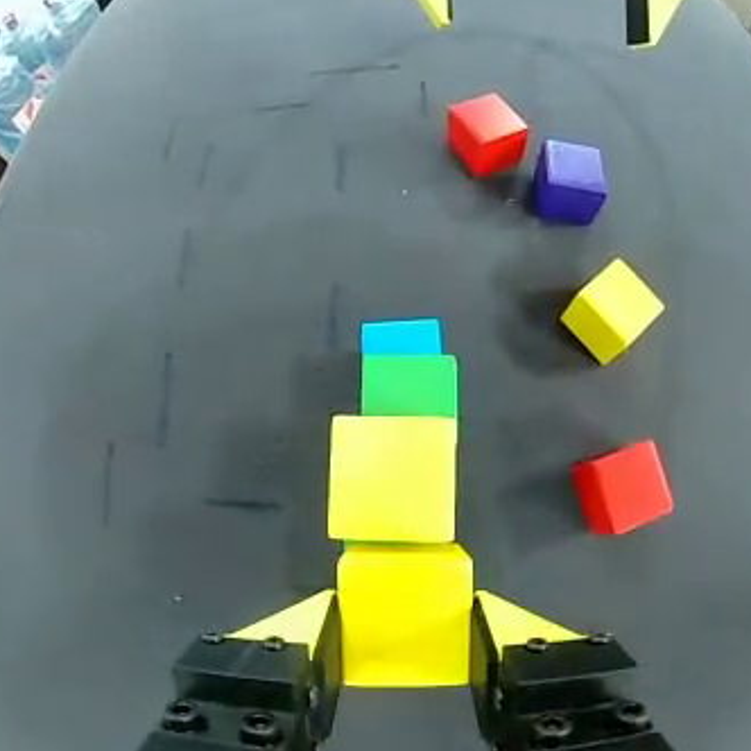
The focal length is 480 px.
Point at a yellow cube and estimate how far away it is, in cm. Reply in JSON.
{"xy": [616, 306], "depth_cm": 18.2}
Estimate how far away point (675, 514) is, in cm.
19.6
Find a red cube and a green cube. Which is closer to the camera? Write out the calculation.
Red cube: pixel (625, 496), depth ≈ 16.9 cm
Green cube: pixel (399, 383), depth ≈ 14.8 cm
Depths: 14.8 < 16.9
Answer: green cube
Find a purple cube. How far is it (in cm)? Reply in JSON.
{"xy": [571, 191], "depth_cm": 19.8}
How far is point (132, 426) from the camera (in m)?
0.21
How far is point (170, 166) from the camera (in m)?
0.24
